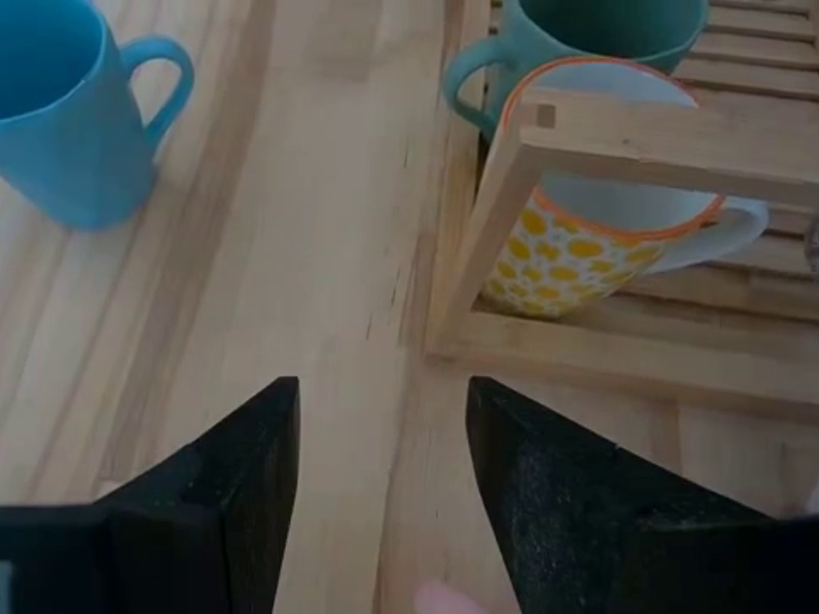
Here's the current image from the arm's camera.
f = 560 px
If the image gets a direction arrow showing which way the gripper must move to reach the handle located at 727,236, does it point left or right? Format: JSON
Answer: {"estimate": "right"}
Does the handle located at 727,236 appear somewhere other than right of the photo's centre? Format: JSON
Answer: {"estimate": "no"}
Seen from the wrist camera, should the robot steer its gripper right or left to approach the blue mug located at 21,69? Format: JSON
Answer: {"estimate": "left"}
Which of left or right would make the claim 'the blue mug located at 21,69 isn't on the gripper's ___' a lie, judging by the camera view? Format: JSON
Answer: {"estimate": "left"}
After a top-bottom mirror of this image, would the yellow-dotted mug located at 602,230 sit in the left or right half? Format: JSON
Answer: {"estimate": "right"}
If the gripper's shell got scuffed by the yellow-dotted mug located at 602,230, which side, right or left in the camera's view, would the scuff most likely be on? Format: JSON
Answer: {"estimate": "right"}
